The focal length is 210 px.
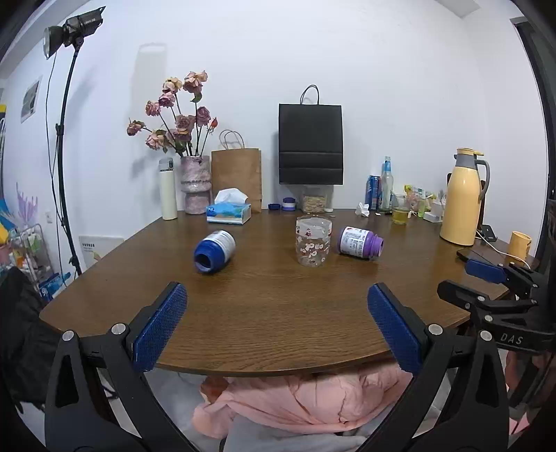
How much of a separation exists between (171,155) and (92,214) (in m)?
0.641

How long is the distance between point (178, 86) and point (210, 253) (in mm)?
667

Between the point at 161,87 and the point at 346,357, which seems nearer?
the point at 346,357

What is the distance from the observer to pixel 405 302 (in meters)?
0.288

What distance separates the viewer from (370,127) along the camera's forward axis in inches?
34.67

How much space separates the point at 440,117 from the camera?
0.860 metres

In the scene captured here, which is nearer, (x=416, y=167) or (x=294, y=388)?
(x=294, y=388)

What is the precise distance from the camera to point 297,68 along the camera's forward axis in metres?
0.788

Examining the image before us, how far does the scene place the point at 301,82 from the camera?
0.809m

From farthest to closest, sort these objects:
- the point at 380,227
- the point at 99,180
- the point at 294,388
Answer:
the point at 99,180 > the point at 380,227 > the point at 294,388

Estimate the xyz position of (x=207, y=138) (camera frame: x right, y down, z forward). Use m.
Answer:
(-0.299, -0.362, 0.854)

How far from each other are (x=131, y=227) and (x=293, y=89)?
103.8 centimetres

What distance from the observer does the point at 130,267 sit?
1.258 feet

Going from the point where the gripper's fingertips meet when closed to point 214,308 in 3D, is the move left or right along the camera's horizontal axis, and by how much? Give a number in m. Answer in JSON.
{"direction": "left", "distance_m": 0.092}

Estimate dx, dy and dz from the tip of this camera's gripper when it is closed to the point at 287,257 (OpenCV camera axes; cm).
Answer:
(2.5, 4.5, 34.1)

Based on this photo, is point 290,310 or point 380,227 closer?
point 290,310

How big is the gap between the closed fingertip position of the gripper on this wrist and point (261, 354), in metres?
0.144

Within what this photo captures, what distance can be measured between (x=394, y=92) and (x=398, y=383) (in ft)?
3.842

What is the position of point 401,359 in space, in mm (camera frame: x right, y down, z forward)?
(52, 57, 63)

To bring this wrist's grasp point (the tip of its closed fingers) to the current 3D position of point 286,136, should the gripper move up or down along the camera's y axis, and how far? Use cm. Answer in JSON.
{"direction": "up", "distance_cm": 35.7}

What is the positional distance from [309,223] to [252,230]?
0.263 metres

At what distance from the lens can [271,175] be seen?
3.021ft

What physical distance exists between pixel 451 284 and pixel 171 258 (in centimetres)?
49.7

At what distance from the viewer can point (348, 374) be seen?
0.785ft

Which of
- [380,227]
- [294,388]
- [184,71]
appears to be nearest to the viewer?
[294,388]

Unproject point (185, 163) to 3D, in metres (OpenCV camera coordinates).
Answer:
(-0.359, -0.228, 0.768)

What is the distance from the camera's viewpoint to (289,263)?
17.41 inches
